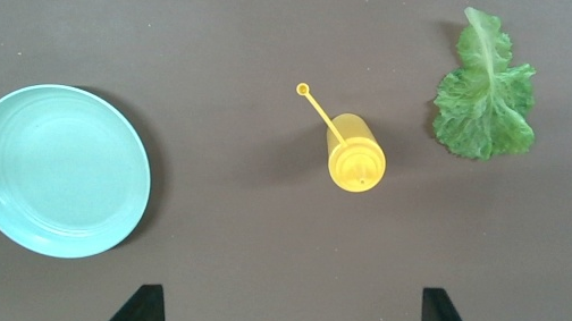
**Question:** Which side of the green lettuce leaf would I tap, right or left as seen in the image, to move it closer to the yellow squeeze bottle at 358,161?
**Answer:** Right

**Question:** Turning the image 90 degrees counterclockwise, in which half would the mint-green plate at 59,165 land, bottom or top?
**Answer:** Bottom

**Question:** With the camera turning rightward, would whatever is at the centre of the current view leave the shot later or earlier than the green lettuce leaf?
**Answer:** Earlier

